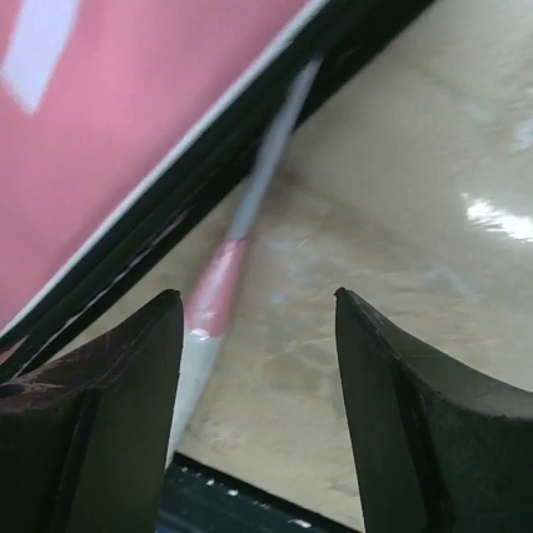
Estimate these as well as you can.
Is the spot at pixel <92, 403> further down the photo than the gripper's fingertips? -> Yes.
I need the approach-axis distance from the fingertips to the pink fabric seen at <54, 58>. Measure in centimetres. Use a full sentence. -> Moving straight along its axis, the tool tip reaches the level of the pink fabric seen at <54, 58> after 6.2 centimetres.
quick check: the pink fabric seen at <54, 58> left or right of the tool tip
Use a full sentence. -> To bring the tool in line with the pink fabric seen at <54, 58>, nudge it left.
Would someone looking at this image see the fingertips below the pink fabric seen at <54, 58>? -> Yes.
